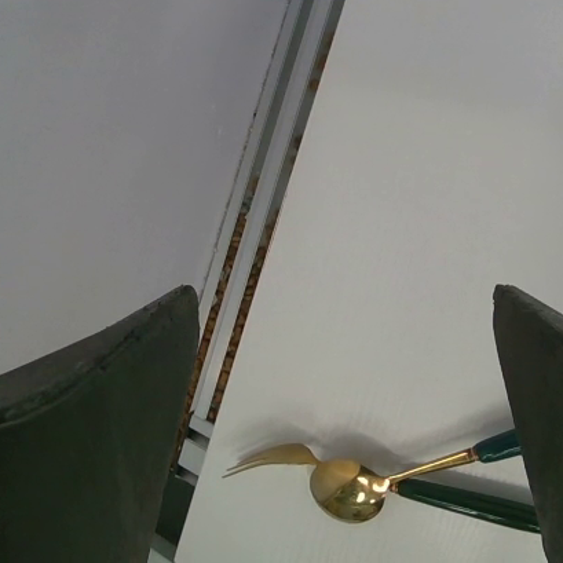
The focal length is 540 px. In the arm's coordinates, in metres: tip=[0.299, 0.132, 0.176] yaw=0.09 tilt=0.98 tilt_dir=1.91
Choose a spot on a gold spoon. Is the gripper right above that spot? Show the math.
Gold spoon: pixel (350, 493)
Where the gripper would land: (450, 280)
Error right in the image ~ -0.059 m
Error up in the image ~ -0.123 m
Image right, in the arm's axes = (cos(yaw), sin(yaw)) = (cos(0.09), sin(0.09)) = (0.996, 0.090)
Image up, in the arm's axes = (-sin(yaw), cos(yaw)) = (-0.090, 0.996)
Move = error right * image right + error up * image up = -0.059 * (0.996, 0.090) + (-0.123) * (-0.090, 0.996) = (-0.048, -0.128) m
New position = tip + move = (0.299, 0.132) + (-0.048, -0.128) = (0.251, 0.004) m
Length of the move = sqrt((-0.048)**2 + (-0.128)**2) = 0.137 m
Lined up (within 0.02 m)? 0.137 >= 0.02, so no
